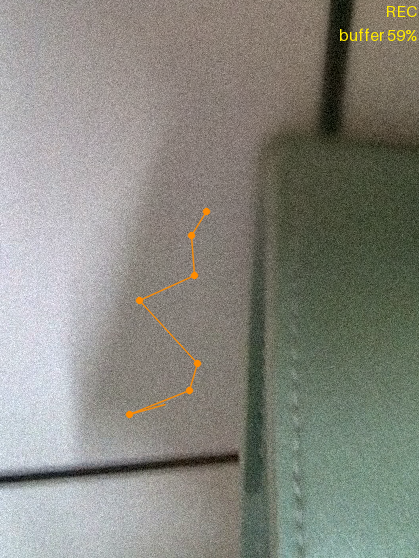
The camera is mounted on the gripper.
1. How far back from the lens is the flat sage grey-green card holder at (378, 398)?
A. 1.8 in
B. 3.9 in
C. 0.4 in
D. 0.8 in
B
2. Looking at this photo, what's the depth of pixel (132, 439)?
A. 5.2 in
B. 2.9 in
A
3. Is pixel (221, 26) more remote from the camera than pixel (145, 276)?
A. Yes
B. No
B
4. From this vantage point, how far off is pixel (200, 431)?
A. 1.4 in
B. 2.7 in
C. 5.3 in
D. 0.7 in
C
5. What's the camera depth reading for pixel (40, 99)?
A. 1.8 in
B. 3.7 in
B
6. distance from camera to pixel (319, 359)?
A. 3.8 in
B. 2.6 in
A
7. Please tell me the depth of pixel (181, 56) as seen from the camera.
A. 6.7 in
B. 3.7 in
B
